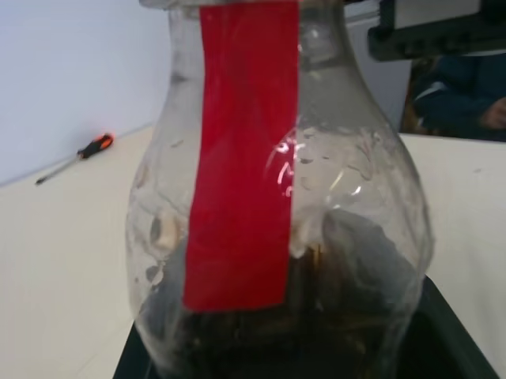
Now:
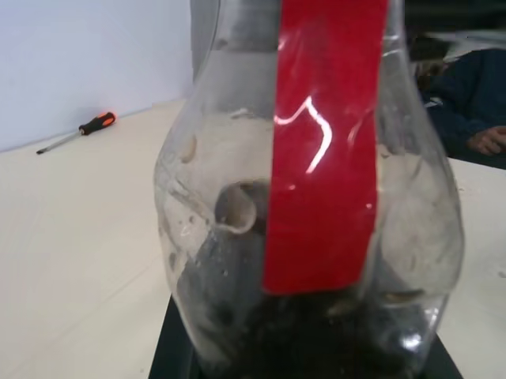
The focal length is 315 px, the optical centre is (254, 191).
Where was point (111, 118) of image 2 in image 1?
[109, 139]
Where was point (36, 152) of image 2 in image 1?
[36, 182]
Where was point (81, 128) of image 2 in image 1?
[79, 152]
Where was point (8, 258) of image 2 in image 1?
[7, 299]
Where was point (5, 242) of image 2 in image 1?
[5, 281]
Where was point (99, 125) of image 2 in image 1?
[97, 148]
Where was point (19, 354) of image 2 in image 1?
out of view
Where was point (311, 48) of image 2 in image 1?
moved
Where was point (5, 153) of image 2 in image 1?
[4, 187]
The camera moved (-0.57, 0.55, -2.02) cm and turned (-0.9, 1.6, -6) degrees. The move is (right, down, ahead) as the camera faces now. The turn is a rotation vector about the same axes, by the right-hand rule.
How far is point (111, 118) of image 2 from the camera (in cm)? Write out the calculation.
In image 1: (109, 139)
Lens distortion: small
Without the rotation = (109, 139) rotated by (0.9, -1.6, 6) degrees = (104, 118)
Shift in x = 104 − 111 = -7 px, too small to triangulate
Depth ≈ 67.2 cm
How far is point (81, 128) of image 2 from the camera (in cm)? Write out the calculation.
In image 1: (79, 152)
Lens distortion: small
Without the rotation = (79, 152) rotated by (0.9, -1.6, 6) degrees = (72, 127)
Shift in x = 72 − 81 = -9 px, too small to triangulate
Depth ≈ 61.4 cm
